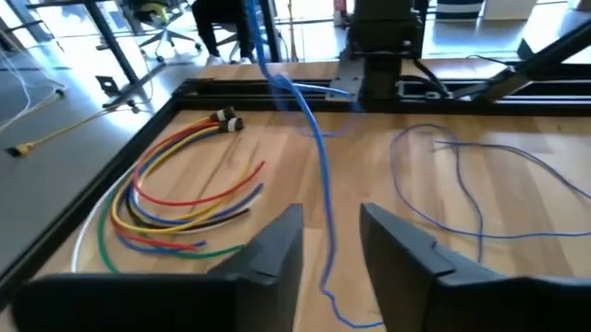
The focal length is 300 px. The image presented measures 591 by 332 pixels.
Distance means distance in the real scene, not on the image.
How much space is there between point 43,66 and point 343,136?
442.0 cm

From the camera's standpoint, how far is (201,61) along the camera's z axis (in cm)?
301.7

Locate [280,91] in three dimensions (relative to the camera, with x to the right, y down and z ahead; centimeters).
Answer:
(-3.2, -13.9, 53.7)

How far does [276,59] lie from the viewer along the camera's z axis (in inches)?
87.89

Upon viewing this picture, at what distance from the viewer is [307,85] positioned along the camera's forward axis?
51.0cm

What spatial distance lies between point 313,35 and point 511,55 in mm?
2586

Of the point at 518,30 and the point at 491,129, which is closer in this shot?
the point at 491,129

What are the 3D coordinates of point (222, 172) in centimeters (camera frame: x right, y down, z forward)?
(-10.5, 0.6, 41.5)

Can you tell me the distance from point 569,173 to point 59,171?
2474 mm

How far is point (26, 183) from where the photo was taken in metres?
1.892

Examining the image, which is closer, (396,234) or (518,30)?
(396,234)

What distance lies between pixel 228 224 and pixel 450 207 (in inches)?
9.77

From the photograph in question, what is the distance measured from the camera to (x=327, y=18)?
2.976 meters

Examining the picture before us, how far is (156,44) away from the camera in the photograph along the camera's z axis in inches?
125.43

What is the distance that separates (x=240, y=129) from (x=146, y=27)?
11.101ft

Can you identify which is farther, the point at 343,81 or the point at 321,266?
the point at 343,81

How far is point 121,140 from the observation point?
7.019 ft

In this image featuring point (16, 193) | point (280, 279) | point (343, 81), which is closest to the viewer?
point (280, 279)

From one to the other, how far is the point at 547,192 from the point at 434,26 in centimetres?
274.4

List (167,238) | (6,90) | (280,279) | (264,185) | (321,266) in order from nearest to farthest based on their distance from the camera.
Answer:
(280,279)
(321,266)
(167,238)
(264,185)
(6,90)

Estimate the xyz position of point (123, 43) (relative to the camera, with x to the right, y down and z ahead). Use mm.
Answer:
(-1766, -1265, 2988)

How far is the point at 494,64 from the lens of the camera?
1.637 ft

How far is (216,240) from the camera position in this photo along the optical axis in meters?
0.335
